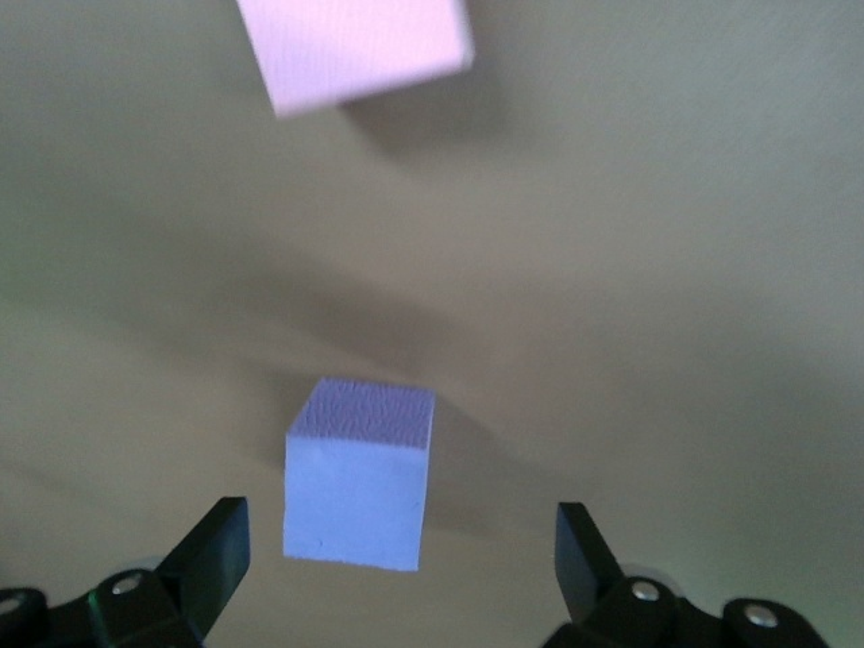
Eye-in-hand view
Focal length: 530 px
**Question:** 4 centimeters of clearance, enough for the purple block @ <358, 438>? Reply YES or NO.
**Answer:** NO

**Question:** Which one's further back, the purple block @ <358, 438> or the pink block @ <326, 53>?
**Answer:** purple block

